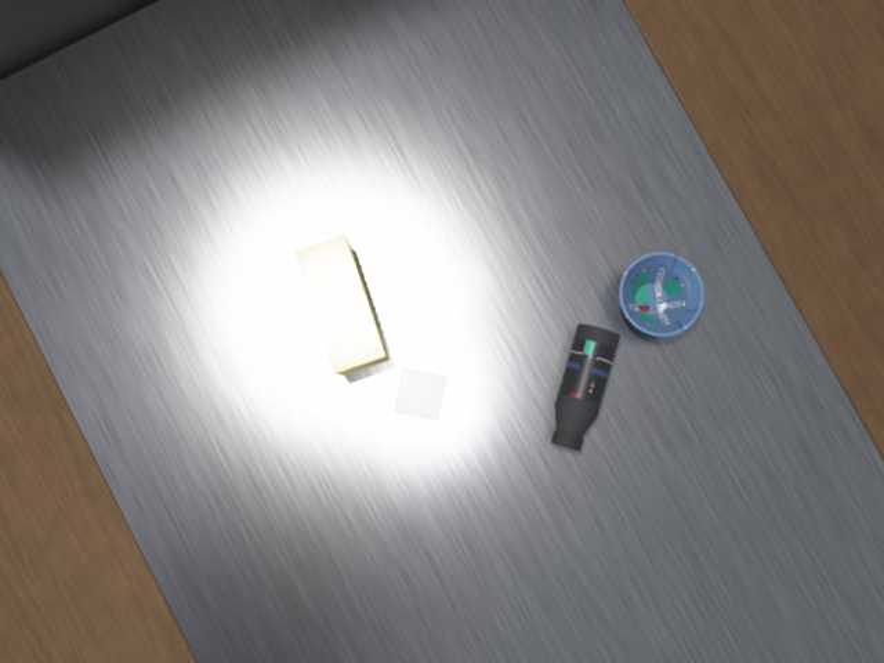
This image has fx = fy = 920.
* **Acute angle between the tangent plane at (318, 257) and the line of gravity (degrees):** 90 degrees
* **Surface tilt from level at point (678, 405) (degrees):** 0 degrees
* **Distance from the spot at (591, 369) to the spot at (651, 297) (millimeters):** 110 mm
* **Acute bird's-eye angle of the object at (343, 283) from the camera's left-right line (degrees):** 71 degrees
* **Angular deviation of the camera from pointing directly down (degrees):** 5 degrees
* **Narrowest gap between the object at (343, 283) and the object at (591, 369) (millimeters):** 171 mm
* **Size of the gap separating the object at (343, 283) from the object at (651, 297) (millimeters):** 233 mm
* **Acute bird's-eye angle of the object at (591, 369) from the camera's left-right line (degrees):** 73 degrees
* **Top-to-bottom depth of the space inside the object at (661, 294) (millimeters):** 43 mm
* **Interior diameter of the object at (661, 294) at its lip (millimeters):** 78 mm
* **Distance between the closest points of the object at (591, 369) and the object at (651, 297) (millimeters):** 18 mm
